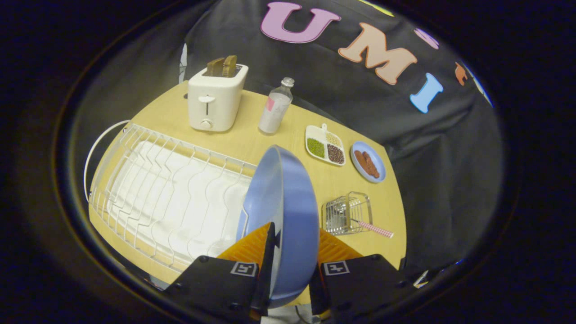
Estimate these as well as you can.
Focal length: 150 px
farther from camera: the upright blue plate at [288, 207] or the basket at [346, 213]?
basket
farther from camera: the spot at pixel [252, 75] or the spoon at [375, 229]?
spot at pixel [252, 75]
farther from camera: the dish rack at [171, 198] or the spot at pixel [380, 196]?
spot at pixel [380, 196]
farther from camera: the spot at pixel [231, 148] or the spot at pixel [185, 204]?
spot at pixel [231, 148]
